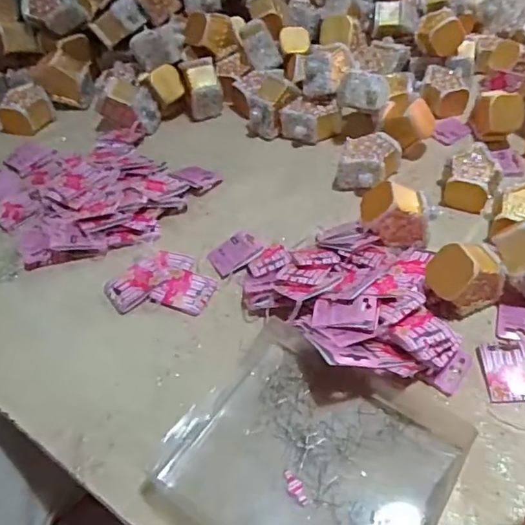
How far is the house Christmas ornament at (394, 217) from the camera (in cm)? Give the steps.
Edges: (359, 215), (428, 215)
Real size: about 7.7 cm
Size in the image = 428 - 359 = 69 px
Focal length: about 510 px
Distance = focal length * real size / size in the image = 510 * 7.7 / 69 = 56.9 cm
